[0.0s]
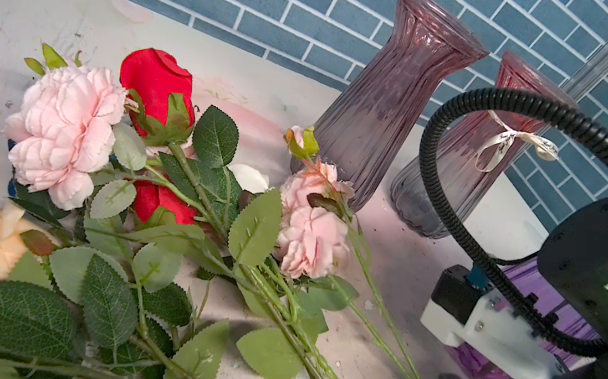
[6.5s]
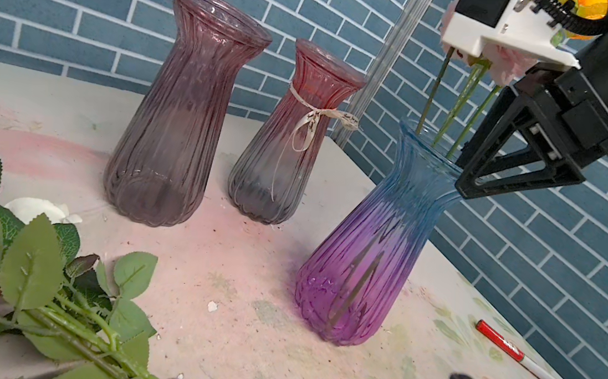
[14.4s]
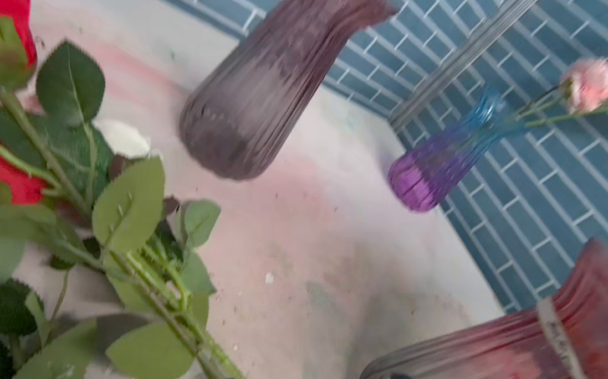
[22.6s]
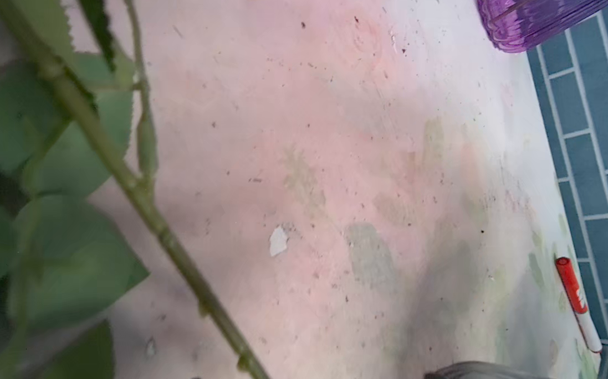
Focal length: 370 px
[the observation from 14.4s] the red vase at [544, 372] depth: 23 centimetres
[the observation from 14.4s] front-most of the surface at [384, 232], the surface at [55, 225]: the surface at [55, 225]
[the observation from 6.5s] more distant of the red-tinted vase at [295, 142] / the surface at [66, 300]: the red-tinted vase at [295, 142]
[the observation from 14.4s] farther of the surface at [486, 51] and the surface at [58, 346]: the surface at [486, 51]
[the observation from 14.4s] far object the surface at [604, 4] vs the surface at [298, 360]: the surface at [604, 4]
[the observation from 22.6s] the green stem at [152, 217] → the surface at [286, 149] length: 7 centimetres
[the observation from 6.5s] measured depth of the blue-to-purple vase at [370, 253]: 37 centimetres
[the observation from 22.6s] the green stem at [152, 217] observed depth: 12 centimetres
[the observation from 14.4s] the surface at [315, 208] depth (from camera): 46 centimetres
